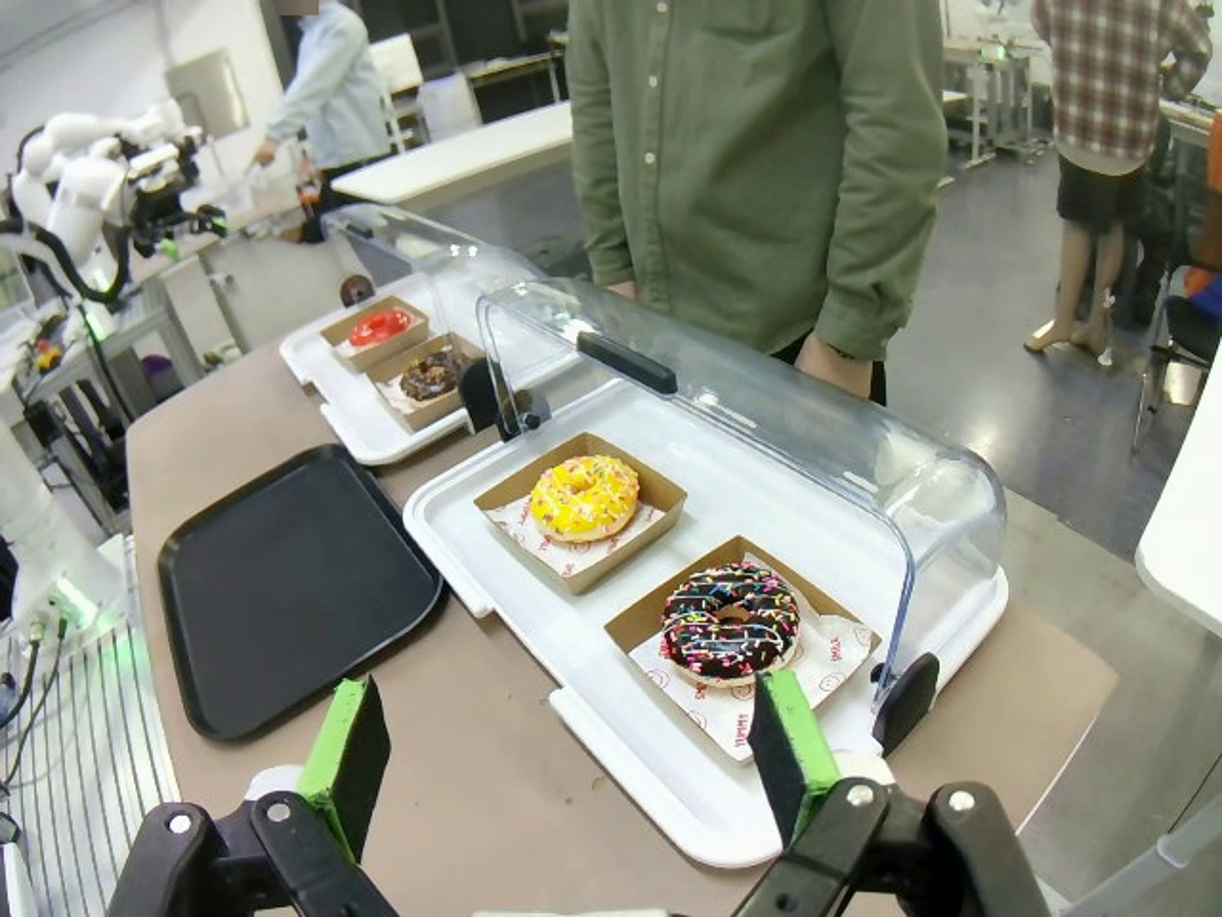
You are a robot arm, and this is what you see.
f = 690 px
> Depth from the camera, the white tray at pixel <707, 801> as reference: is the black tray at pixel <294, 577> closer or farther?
farther
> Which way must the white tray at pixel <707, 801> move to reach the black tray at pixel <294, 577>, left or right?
left
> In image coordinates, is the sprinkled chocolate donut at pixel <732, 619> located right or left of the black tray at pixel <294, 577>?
right
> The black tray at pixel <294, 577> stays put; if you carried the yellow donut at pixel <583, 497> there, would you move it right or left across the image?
left
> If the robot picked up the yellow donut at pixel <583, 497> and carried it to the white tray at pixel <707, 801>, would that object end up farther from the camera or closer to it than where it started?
closer
